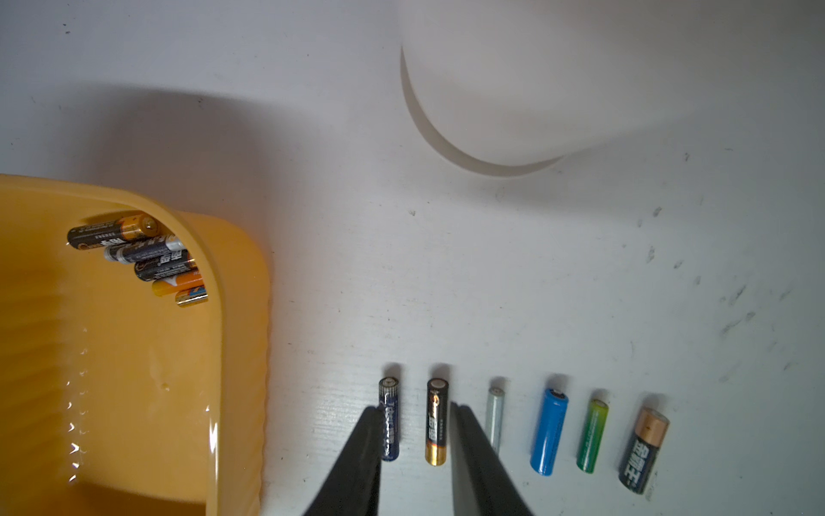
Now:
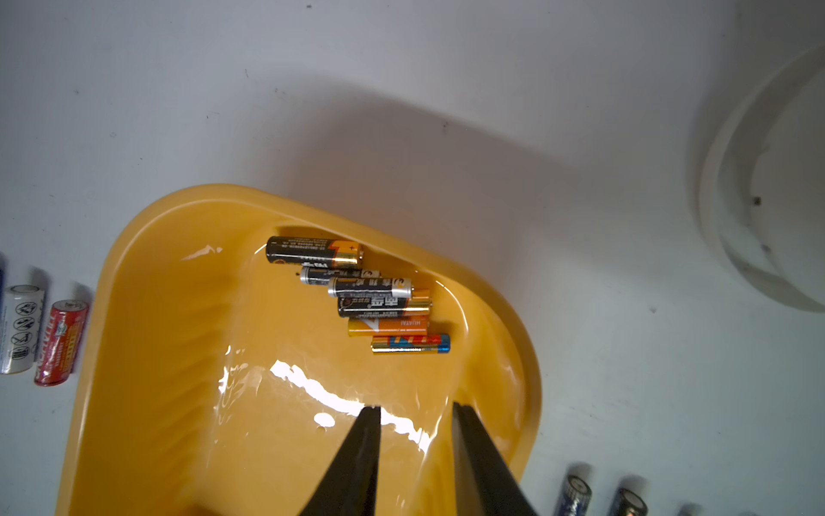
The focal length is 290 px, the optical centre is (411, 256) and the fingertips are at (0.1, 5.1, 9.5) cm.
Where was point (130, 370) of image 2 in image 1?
out of view
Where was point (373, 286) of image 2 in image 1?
[151, 245]
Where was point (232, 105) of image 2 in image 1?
[27, 127]
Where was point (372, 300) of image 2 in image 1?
[160, 258]
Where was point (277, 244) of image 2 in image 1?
[76, 231]
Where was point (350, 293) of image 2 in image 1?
[137, 256]
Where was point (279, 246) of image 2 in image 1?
[78, 232]
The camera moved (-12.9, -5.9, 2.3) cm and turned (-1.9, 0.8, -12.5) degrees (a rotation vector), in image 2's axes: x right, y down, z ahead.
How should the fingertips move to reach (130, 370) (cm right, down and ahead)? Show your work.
In image 1: out of view, so can't triangulate
Depth by eye ≈ 12.6 cm
Right of the camera ≈ -12.3 cm
Down from the camera ≈ 4.7 cm
Offset = (right, down, depth) - fingertips = (-12.3, 4.7, 12.6) - (0.1, 5.1, 9.5) = (-12.4, -0.4, 3.1) cm
Is that point where the fingertips would close? no
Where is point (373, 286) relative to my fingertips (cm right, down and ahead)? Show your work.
In image 1: (151, 245)
Lens distortion: small
Without the rotation = (151, 245) rotated by (1.9, -0.8, 12.5) degrees = (152, 178)
Parallax in x = 152 - 373 = -221 px
Pixels from centre = 152 - 411 = -259 px
Depth = (focal length × move right - pixels from centre × move ahead) / parallax = (290 × (-12.9) - (-259) × 2.3) / (-221) = (-3741 - (-595.7)) / (-221) = -3145.3 / (-221) = 14.2 cm
Right of the camera = (x - centre x) × depth / focal length = (373 - 411) × 14.2 / 290 = -1.9 cm
Down from the camera = (y - centre y) × depth / focal length = (286 - 256) × 14.2 / 290 = 1.5 cm
Offset = (right, down, depth) - fingertips = (-1.9, 1.5, 14.2) - (0.1, 5.1, 9.5) = (-2.0, -3.6, 4.7) cm
Is that point where the fingertips would close? no
